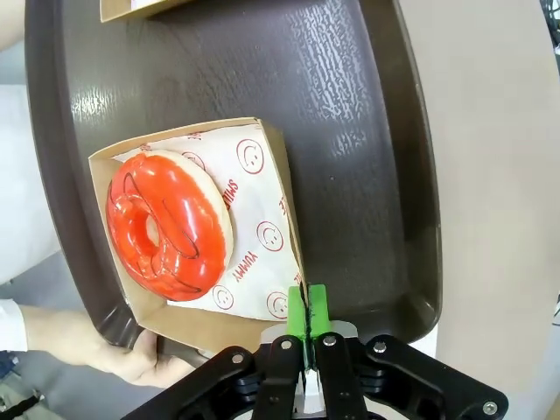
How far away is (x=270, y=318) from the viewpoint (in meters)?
0.186

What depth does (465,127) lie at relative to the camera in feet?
1.164

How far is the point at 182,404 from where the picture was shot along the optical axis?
76mm

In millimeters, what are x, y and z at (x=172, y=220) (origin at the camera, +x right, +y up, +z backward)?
(-52, -3, -150)

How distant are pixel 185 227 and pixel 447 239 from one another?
0.374m

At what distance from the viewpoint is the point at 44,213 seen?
0.434 metres

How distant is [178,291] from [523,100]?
469 mm

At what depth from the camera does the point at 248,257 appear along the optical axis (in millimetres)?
175

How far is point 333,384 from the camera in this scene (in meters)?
0.078

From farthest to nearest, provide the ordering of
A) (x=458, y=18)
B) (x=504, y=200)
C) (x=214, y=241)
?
(x=504, y=200), (x=458, y=18), (x=214, y=241)

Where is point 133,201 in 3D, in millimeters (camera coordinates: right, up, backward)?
(-79, 7, -160)

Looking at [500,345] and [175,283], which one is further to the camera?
[500,345]

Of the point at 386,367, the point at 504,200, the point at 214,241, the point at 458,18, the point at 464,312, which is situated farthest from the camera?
the point at 464,312

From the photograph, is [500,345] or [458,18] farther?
[500,345]

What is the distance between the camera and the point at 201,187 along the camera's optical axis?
15.0 cm

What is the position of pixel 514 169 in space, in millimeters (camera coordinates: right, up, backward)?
(327, 63, -352)

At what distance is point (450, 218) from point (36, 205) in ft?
2.072

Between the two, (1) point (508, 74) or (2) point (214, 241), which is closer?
(2) point (214, 241)

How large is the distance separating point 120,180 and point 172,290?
67mm

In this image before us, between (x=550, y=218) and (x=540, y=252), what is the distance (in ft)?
0.183

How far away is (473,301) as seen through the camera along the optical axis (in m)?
0.411

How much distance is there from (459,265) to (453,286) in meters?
0.034

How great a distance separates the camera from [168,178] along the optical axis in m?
0.147
